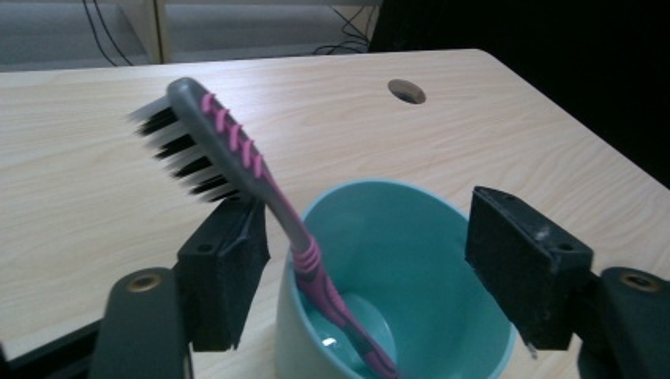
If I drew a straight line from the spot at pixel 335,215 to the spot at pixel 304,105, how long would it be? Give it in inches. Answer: 8.4 inches.
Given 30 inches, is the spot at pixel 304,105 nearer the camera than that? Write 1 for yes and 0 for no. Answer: 1
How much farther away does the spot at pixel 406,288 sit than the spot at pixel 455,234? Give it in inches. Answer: 1.3 inches.
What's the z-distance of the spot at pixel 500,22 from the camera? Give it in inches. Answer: 34.8 inches.
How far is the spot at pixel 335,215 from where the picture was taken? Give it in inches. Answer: 6.0 inches.
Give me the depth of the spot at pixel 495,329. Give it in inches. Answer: 5.0 inches.
